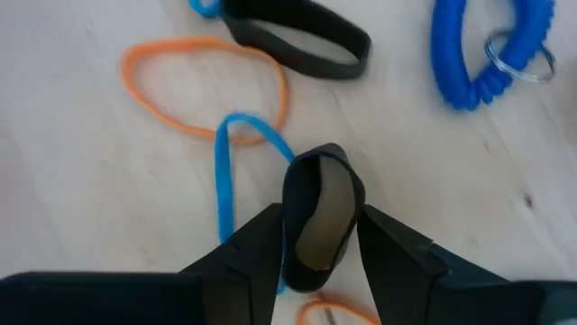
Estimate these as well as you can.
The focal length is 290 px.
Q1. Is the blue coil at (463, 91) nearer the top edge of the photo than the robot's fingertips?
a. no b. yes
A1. b. yes

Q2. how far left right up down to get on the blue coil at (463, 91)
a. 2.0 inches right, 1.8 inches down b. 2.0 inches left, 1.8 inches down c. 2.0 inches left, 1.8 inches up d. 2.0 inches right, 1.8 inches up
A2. d. 2.0 inches right, 1.8 inches up

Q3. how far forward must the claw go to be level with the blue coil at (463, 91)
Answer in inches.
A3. 0.4 inches

